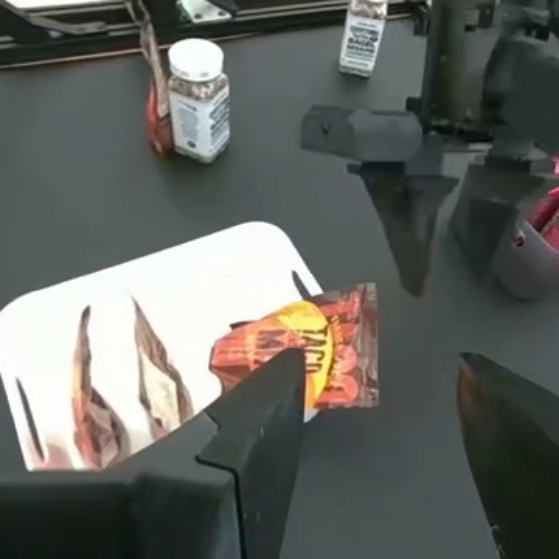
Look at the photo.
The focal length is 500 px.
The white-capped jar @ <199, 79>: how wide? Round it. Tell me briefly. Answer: I'd put it at 2 inches.
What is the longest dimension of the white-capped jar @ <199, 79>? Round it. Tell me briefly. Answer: 4 inches, roughly.
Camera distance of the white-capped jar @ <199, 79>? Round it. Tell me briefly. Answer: It's about 17 inches away.
